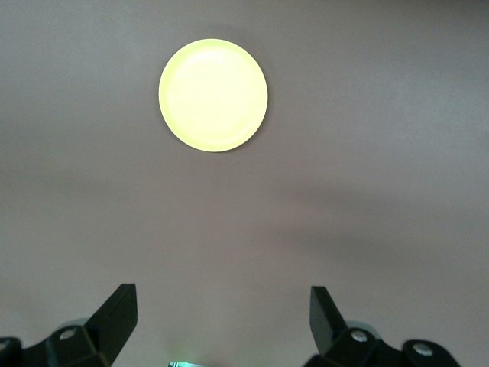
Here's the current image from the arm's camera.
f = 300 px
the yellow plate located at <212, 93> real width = 7.3 in.
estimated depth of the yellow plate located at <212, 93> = 20.2 in.
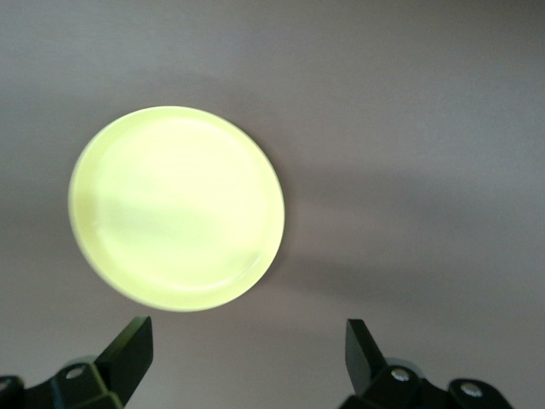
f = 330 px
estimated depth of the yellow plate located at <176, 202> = 11.7 in.
